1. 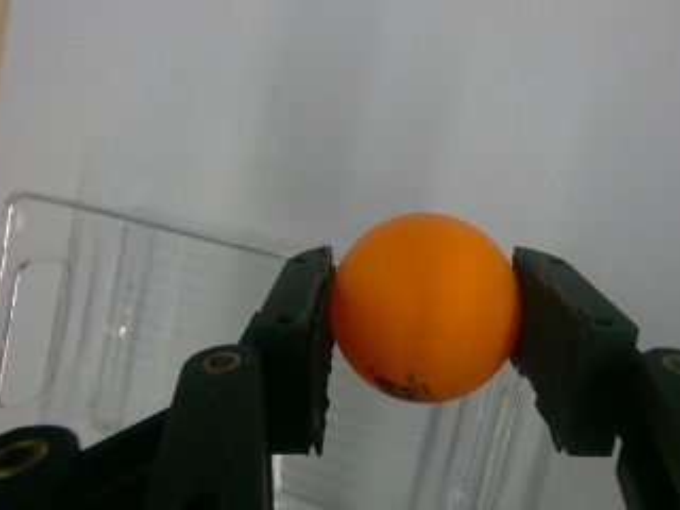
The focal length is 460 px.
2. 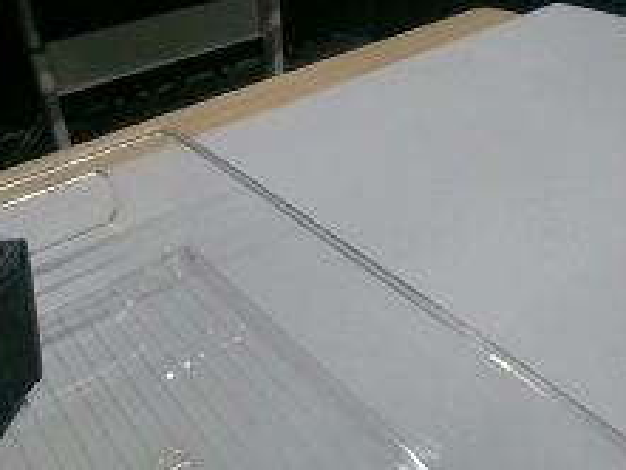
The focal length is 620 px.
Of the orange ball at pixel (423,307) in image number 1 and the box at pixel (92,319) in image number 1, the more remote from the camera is the box.
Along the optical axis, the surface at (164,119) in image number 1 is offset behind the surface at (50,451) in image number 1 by 25.8 cm.
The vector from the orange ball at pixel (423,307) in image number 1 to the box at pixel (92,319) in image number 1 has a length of 32.4 cm.
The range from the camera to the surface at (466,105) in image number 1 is 25.2 cm.
